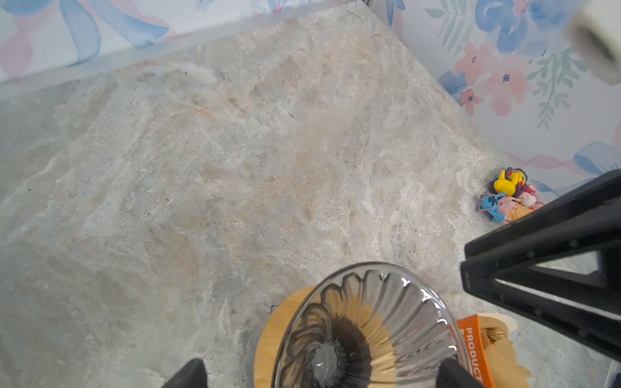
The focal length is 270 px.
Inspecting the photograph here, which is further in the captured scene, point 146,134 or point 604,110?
point 604,110

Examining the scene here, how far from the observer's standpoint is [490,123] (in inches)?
21.33

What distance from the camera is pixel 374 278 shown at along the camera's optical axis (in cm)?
15.2

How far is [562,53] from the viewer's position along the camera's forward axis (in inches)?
16.52

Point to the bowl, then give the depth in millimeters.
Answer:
(362,346), 185 millimeters

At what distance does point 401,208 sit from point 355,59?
0.274 metres

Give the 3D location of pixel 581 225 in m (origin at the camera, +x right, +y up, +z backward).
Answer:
(0.107, -0.012, -0.100)

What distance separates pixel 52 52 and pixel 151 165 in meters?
0.184

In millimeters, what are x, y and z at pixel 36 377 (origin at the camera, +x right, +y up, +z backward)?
(-222, -141, -224)

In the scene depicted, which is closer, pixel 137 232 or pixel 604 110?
pixel 137 232

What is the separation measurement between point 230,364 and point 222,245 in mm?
113

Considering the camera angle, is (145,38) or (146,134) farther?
(145,38)

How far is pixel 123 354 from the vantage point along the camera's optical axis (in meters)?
0.242

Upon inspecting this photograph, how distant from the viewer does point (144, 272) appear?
0.275 metres

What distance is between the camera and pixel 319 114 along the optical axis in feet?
1.381

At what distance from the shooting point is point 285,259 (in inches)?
12.26

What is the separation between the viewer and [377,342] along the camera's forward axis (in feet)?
0.603

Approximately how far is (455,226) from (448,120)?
0.198 meters
